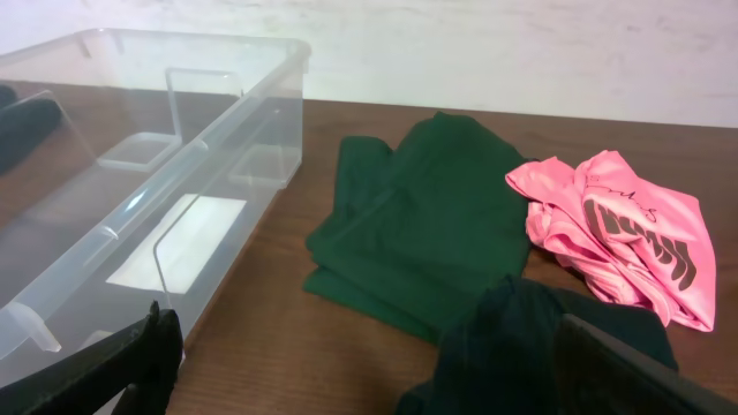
How far forward along the gripper's pointing direction does the dark garment at (x=419, y=242) sit relative to the gripper's fingertips?

0.202 m

how much to nudge the hand left or right for the dark garment at (x=419, y=242)

Right by 0.044 m

